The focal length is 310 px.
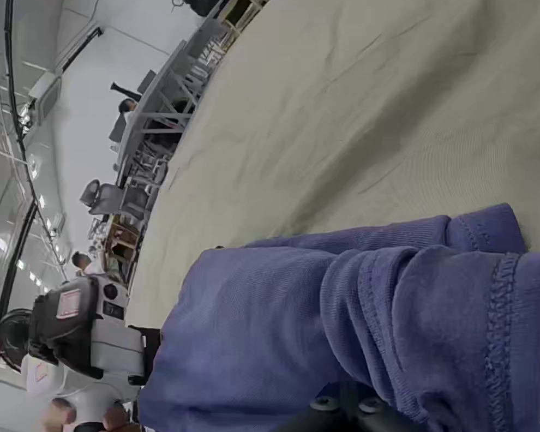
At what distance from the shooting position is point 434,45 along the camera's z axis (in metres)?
0.154

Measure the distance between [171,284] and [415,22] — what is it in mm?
482

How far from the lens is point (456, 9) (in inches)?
5.85

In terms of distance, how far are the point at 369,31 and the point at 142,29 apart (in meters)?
9.337

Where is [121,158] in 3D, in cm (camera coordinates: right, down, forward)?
(-74.2, -29.0, 144.6)

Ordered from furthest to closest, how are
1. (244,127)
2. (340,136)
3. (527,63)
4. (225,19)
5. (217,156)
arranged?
(225,19) → (217,156) → (244,127) → (340,136) → (527,63)

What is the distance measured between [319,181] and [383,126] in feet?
0.187

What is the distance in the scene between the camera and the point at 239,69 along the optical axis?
76.8cm

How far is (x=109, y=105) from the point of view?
31.386 feet

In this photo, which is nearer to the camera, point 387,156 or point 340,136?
point 387,156

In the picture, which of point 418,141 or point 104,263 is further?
point 104,263

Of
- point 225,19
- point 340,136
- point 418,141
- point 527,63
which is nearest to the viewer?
point 527,63

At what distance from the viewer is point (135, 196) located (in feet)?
9.334

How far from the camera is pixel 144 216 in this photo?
2.893m

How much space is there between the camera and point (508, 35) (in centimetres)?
11.0

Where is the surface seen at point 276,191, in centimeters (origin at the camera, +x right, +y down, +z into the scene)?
(0.5, -2.0, 25.6)

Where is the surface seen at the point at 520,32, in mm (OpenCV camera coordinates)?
(117, -100, 104)

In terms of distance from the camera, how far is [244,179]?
339 millimetres

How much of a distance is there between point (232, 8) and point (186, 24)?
185.04 inches

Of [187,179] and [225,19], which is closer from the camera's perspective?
[187,179]

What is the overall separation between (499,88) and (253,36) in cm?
94.5

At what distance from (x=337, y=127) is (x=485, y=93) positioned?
0.108m

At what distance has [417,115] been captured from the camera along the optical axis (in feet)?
0.487
